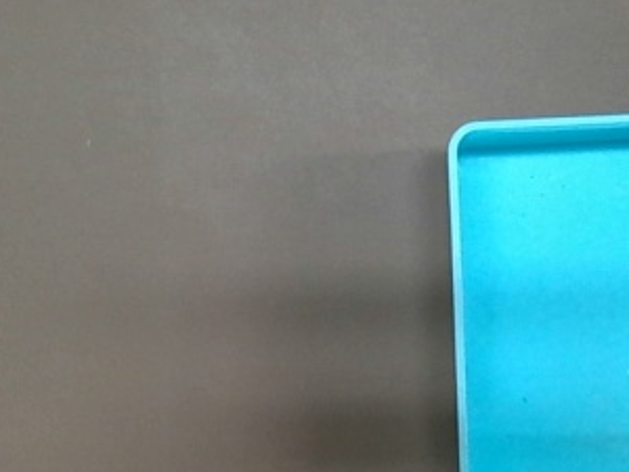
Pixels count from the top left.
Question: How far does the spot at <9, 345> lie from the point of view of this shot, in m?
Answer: About 0.539 metres.

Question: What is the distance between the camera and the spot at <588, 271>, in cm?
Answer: 50.5 centimetres.

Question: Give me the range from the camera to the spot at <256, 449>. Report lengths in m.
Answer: The depth is 0.529 metres.

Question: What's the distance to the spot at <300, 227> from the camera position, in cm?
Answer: It's roughly 51.9 centimetres from the lens.

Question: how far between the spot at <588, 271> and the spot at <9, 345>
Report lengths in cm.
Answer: ~37.9 centimetres

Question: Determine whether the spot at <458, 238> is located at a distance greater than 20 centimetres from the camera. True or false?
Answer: true

